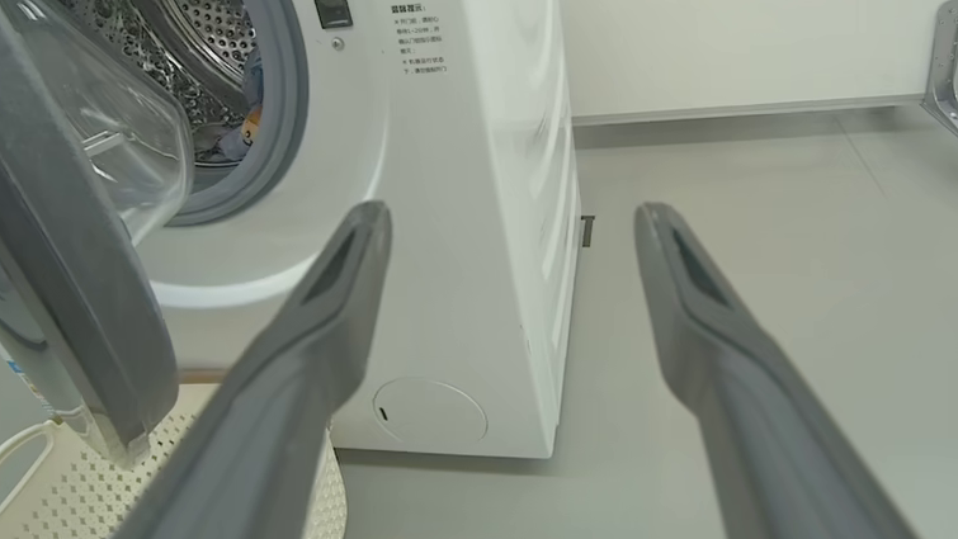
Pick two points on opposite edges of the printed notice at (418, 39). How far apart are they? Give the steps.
Actual size: about 4.4 cm
Edge pixels: (413, 4), (425, 75)
Apparent size = sqrt((425 - 413)^2 + (75 - 4)^2) = 72 px
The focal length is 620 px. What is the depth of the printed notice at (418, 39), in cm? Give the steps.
Depth = focal length * actual size / apparent size = 620 * 4.4 / 72 = 37.9 cm
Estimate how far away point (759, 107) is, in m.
1.022
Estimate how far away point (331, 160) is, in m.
0.476
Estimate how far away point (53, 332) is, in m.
0.241
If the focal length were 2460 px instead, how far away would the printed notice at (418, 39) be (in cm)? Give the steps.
Depth = focal length * actual size / apparent size = 2460 * 4.4 / 72 = 150.3 cm
